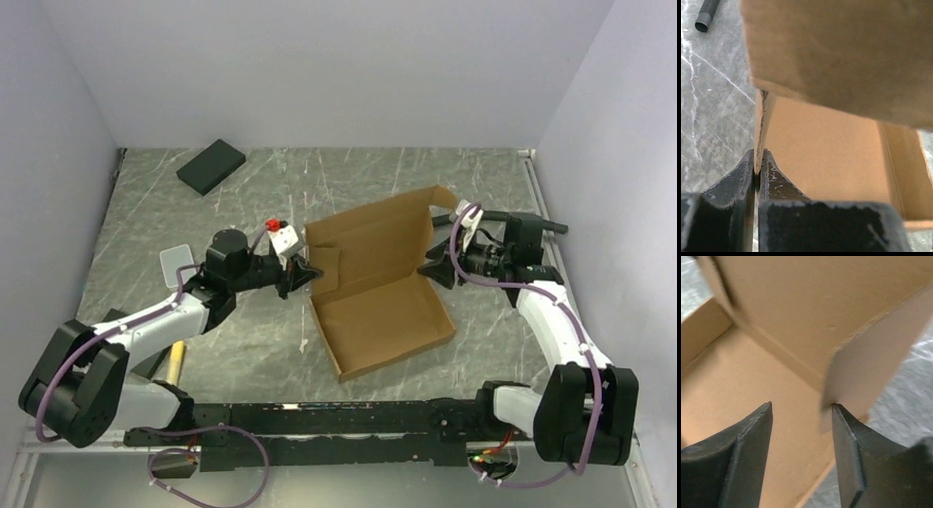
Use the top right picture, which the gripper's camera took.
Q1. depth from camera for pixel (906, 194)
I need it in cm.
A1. 29

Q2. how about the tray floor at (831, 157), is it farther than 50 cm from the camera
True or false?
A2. False.

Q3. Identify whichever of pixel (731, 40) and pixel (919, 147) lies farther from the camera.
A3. pixel (731, 40)

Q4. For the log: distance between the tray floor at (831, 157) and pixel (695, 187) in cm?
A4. 17

